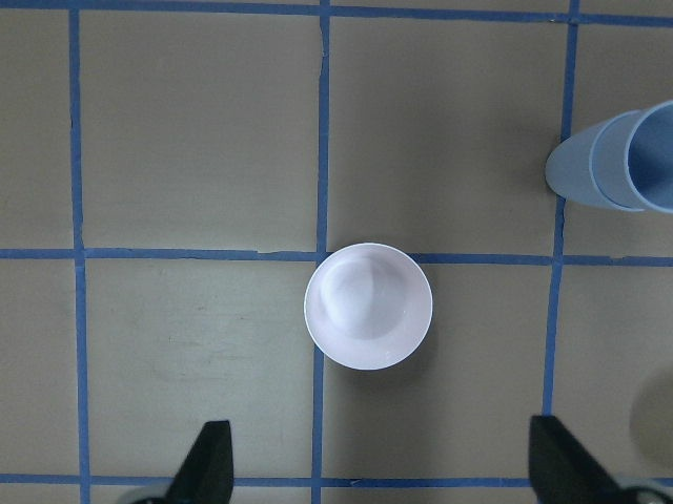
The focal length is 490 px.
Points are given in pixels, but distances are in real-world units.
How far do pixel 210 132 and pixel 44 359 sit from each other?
0.950 feet

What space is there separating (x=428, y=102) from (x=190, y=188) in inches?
9.93

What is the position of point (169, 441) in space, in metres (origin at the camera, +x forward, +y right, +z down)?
(0.510, -0.180, 0.200)

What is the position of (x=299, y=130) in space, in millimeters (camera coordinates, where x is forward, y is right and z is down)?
(484, -42, -120)

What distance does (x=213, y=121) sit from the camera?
1.579 ft

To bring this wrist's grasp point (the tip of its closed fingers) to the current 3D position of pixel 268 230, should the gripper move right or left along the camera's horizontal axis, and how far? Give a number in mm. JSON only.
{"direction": "left", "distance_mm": 85}

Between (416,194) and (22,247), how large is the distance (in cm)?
40.1

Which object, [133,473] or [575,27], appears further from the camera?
[133,473]

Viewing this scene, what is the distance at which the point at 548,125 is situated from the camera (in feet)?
1.600

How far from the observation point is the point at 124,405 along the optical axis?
1.658 ft

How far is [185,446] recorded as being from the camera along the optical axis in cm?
51.1

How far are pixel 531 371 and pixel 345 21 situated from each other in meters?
0.403

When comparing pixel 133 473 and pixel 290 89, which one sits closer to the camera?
pixel 290 89

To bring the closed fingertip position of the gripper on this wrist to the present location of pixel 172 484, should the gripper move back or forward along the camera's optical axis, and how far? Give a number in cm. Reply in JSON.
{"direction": "back", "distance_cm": 4.8}

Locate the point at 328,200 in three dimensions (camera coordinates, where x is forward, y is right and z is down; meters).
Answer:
(0.491, -0.013, -0.052)

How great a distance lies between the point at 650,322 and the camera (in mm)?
508

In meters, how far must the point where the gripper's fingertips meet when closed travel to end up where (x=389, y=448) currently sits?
0.388

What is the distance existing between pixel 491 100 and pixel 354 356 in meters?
0.290

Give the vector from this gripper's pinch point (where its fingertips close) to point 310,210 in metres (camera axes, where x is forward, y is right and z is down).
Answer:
(0.331, -0.043, -0.100)

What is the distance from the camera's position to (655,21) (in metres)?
0.480

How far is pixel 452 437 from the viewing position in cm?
51.5

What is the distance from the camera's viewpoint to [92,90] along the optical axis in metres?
0.476

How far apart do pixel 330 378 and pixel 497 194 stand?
255mm

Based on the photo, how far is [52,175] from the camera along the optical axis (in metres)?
0.483
